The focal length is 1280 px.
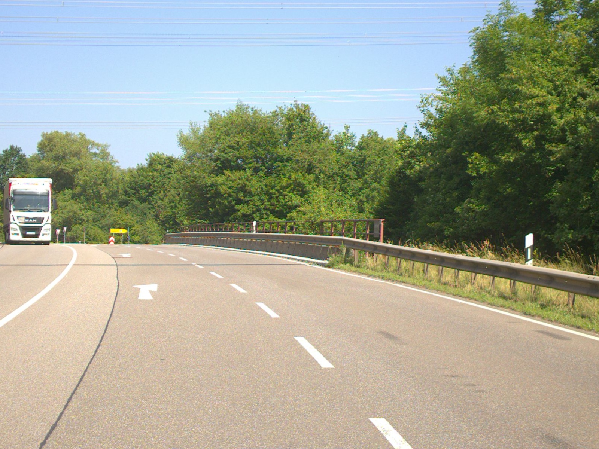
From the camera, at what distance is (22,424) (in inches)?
354

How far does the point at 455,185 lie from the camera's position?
3892 cm

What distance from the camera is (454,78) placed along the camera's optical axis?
41119 millimetres

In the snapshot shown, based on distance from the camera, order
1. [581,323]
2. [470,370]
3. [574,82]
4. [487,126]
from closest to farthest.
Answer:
1. [470,370]
2. [581,323]
3. [574,82]
4. [487,126]

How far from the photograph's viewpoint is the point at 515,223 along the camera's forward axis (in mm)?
35885

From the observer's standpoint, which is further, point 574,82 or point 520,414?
point 574,82

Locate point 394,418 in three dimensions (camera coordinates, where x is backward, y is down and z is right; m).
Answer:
(-9.52, 1.43, 0.71)

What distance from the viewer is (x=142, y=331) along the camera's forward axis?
1586 centimetres

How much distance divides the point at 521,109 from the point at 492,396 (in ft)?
81.1

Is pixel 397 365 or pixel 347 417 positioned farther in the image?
pixel 397 365

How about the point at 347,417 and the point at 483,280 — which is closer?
the point at 347,417

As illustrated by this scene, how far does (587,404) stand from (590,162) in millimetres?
20451

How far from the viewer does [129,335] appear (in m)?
15.3

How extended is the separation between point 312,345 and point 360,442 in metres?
5.87

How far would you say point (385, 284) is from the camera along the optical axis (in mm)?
26744

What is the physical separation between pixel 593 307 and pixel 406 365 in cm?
799

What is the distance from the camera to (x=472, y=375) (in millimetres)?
11879

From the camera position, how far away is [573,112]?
33.5m

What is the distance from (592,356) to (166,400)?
5273mm

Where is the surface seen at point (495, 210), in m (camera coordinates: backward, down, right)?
(-35.51, -0.40, 5.41)

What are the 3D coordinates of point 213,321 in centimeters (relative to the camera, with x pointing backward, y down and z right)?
(-1729, 130, -115)

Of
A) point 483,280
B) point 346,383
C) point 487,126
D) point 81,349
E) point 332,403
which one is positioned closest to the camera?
point 332,403

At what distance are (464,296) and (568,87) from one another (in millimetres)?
12681
